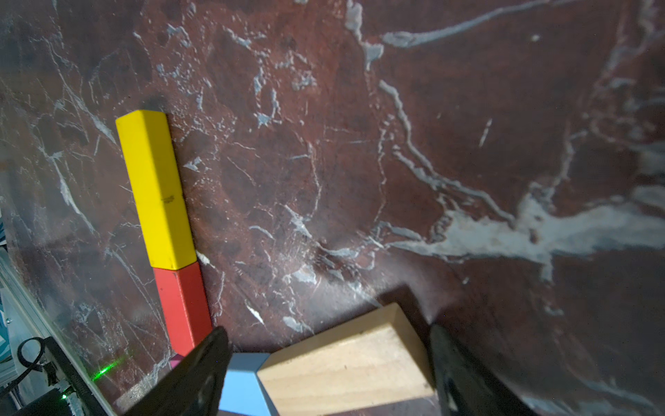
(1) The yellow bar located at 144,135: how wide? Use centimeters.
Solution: 3.1 cm
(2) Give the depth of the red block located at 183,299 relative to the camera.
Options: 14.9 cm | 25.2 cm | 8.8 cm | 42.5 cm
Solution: 14.9 cm
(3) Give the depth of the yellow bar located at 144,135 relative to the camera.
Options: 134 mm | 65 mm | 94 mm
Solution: 134 mm
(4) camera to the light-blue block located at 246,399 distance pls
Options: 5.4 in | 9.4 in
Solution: 5.4 in
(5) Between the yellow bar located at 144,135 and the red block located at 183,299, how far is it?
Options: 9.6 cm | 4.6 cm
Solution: 9.6 cm
